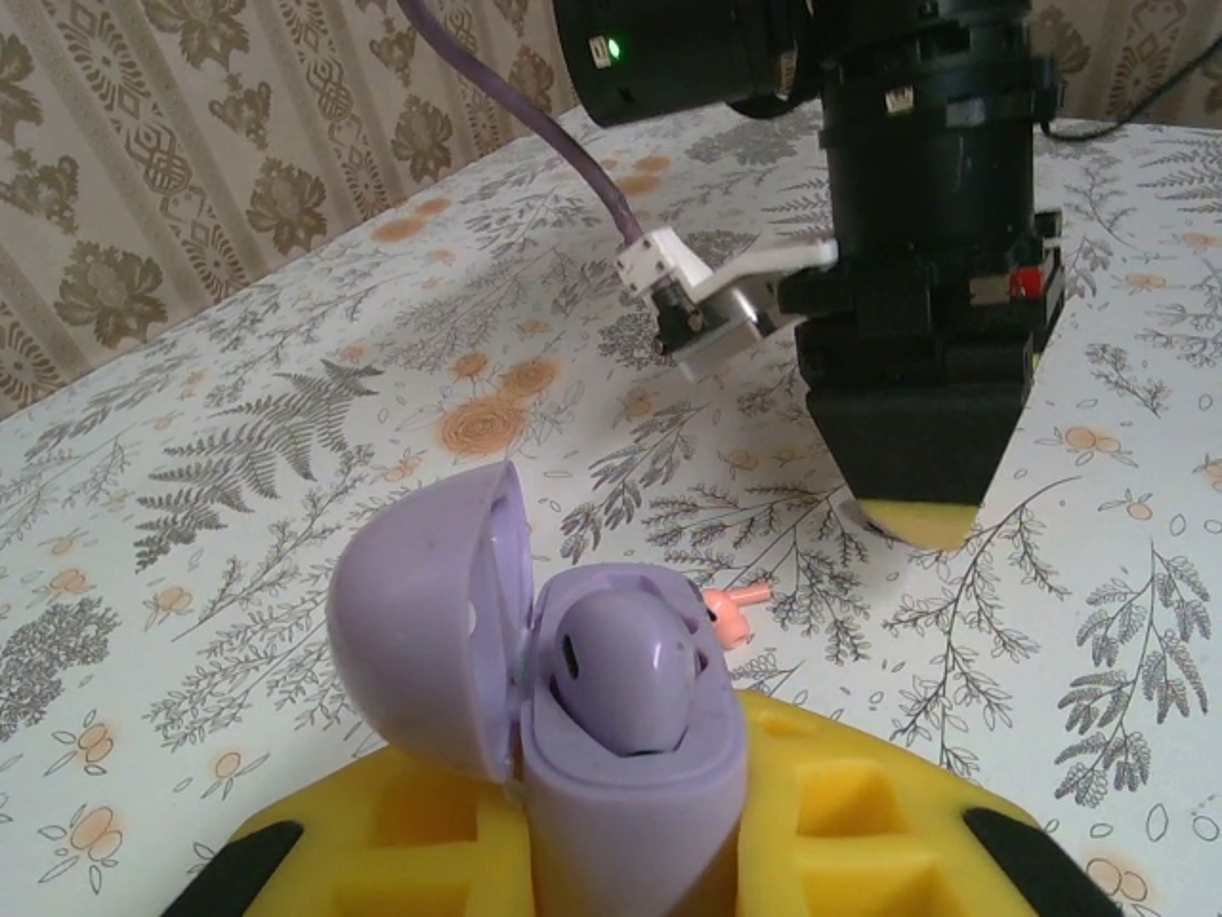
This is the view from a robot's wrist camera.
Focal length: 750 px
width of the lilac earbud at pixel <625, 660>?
The lilac earbud at pixel <625, 660> is roughly 1.3 cm across.
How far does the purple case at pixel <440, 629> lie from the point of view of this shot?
The purple case at pixel <440, 629> appears at a camera distance of 5.7 cm.
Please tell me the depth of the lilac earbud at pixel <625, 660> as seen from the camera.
The lilac earbud at pixel <625, 660> has a depth from the camera of 6.2 cm.
